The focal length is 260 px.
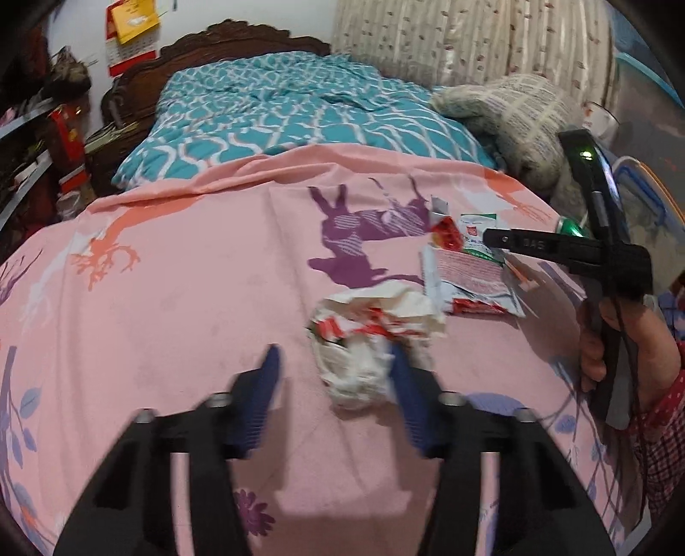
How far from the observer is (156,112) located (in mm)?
938

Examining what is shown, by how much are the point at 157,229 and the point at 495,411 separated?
0.341 meters

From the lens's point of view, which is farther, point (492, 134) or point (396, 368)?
point (492, 134)

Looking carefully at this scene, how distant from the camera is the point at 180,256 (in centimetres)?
20.4

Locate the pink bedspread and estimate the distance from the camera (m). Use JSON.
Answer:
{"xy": [192, 299], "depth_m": 0.172}

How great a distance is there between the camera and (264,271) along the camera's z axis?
19.5cm

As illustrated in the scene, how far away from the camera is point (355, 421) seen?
0.125 m

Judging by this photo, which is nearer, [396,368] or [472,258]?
[396,368]

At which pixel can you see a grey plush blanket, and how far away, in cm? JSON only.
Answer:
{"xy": [513, 115], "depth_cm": 42.2}

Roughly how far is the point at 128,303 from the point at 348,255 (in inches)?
7.40

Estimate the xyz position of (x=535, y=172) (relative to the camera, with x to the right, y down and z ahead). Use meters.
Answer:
(0.482, -0.279, 0.454)

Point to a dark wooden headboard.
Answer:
(223, 46)

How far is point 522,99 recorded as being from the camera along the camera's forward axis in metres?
0.432

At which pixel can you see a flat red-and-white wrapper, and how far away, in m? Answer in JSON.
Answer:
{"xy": [466, 273], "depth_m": 0.194}

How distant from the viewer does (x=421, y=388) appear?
0.084 m

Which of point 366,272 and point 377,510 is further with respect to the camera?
point 366,272

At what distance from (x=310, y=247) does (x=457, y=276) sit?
12.3 centimetres

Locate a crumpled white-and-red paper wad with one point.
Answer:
(372, 324)

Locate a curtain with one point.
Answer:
[450,38]

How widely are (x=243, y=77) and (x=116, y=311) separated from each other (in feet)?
5.323

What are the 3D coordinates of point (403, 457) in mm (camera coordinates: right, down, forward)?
(34, 88, 112)

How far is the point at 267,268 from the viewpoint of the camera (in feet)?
0.648

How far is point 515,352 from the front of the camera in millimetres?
159
